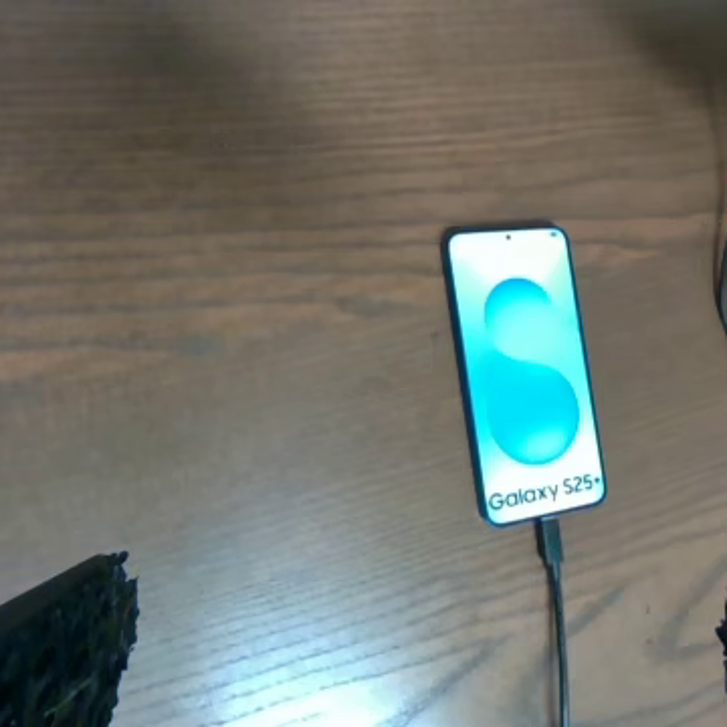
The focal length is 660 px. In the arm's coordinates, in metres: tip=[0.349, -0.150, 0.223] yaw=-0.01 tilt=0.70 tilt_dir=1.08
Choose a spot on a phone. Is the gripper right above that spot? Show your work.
Phone: pixel (507, 261)
Going straight down, the gripper lands at: (252, 502)
Gap right in the picture ~ 0.127 m
Gap up in the picture ~ 0.128 m
Picture right, in the arm's axes = (cos(yaw), sin(yaw)) = (cos(-0.01), sin(-0.01)) = (1.000, -0.010)
Picture up, in the arm's axes = (-sin(yaw), cos(yaw)) = (0.010, 1.000)
Move = gap right * picture right + gap up * picture up = 0.127 * (1.000, -0.010) + 0.128 * (0.010, 1.000) = (0.128, 0.127) m
New position = tip + move = (0.349, -0.150) + (0.128, 0.127) = (0.477, -0.023) m
Distance to move = sqrt(0.128**2 + 0.127**2) = 0.180 m
Lined up (within 0.02 m)? 0.180 >= 0.02, so no
